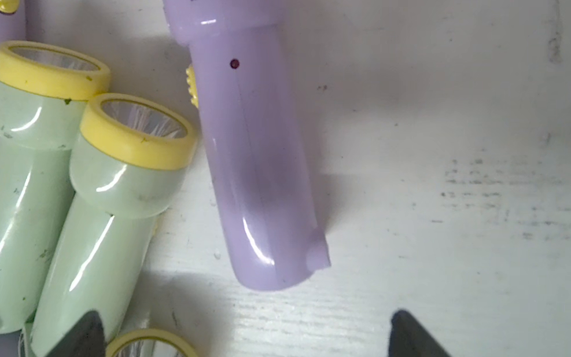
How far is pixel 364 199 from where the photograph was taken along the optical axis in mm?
167

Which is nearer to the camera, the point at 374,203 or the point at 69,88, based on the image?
the point at 69,88

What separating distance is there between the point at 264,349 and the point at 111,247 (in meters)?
0.08

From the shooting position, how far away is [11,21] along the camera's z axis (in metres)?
0.15

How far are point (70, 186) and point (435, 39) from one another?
0.529ft

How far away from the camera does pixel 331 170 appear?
16.7 cm

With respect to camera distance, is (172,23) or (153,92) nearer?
(172,23)

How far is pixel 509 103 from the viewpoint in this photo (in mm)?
151

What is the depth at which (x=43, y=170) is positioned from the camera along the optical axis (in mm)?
152

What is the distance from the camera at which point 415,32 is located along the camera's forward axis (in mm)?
150

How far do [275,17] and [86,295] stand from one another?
124mm

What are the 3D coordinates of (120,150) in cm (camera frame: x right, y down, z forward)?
(-5.8, -1.0, 13.2)

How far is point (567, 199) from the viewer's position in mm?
155

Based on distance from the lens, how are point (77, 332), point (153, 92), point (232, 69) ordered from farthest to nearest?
1. point (153, 92)
2. point (232, 69)
3. point (77, 332)

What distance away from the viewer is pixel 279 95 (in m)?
0.13

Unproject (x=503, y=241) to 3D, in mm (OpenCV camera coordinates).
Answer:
(81, 20, 162)

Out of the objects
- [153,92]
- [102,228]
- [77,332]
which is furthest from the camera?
[153,92]

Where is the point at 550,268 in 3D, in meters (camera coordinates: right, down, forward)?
(0.096, 0.028, 0.161)

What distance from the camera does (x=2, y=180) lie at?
0.15m

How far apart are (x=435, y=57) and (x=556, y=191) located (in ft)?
0.20

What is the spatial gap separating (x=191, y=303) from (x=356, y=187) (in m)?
0.09

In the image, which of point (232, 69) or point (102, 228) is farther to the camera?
point (102, 228)

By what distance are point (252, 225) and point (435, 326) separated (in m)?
0.09
